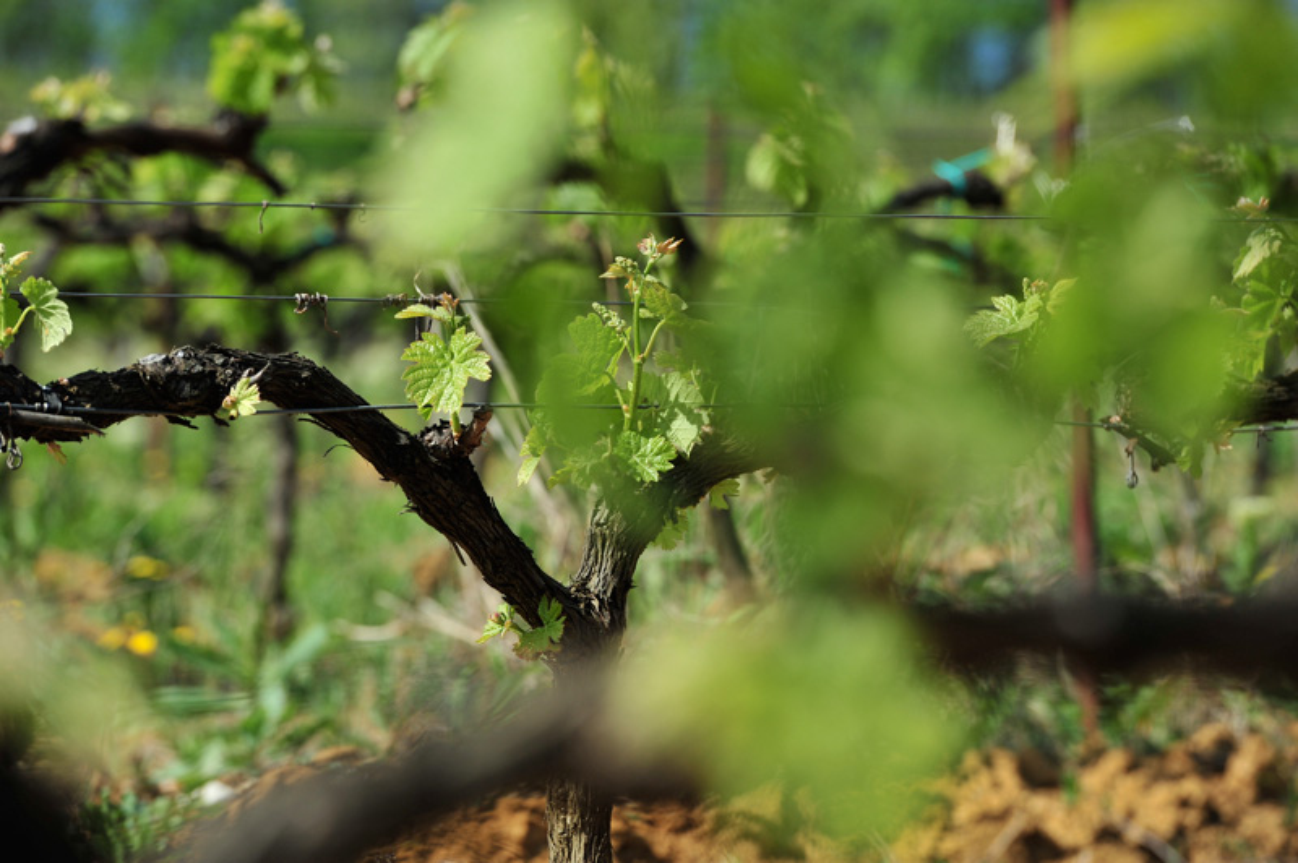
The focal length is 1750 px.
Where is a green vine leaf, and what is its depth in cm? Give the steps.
Pixel: (443, 370)
Opposite edges: (411, 399), (479, 338)
Size in the image = √((479 − 411)² + (399 − 338)²) = 91 px
True size ≈ 7.8 cm
Depth = focal length × true size ÷ size in the image = 1750 × 7.8 ÷ 91 = 150.0 cm
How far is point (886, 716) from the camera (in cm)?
79.5
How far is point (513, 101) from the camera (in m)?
0.711
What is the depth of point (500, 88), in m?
0.712
